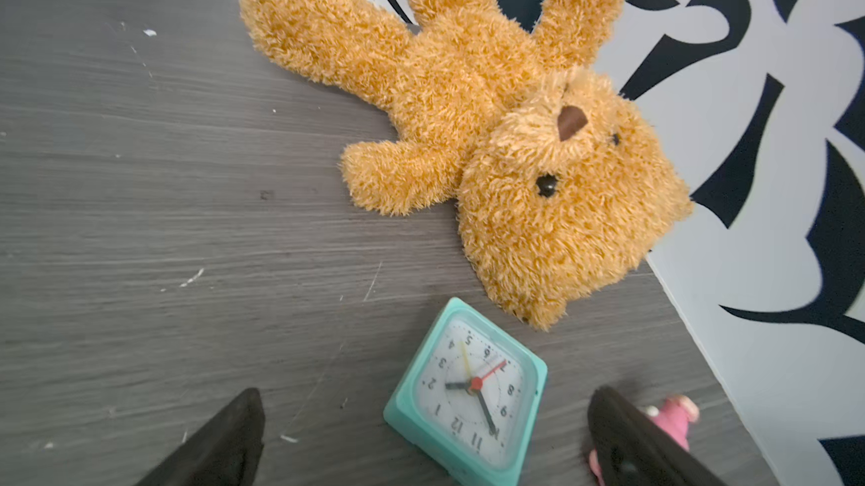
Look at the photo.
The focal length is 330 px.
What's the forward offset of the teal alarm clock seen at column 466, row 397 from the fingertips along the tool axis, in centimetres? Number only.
3.7
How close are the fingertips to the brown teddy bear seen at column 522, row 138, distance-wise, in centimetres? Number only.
12.7
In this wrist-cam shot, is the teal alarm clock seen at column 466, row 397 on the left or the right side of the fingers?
right
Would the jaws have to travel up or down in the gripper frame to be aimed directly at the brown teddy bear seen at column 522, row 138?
up
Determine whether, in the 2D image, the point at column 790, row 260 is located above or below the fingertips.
above
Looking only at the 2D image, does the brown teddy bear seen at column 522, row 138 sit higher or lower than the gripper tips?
higher
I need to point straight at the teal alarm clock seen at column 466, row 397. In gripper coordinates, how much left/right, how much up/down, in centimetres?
right: 1.4, down: 4.8
